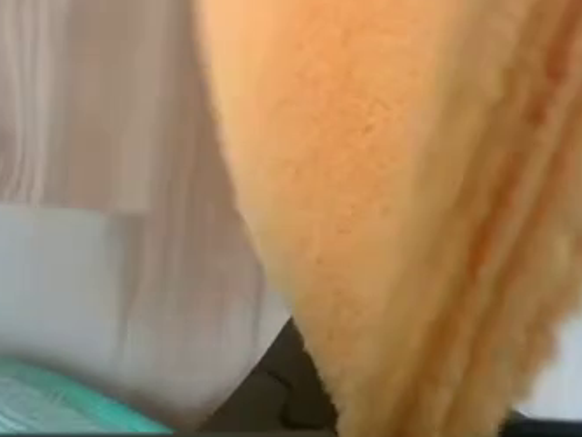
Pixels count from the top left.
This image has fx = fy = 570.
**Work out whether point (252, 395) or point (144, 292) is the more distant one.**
Point (144, 292)

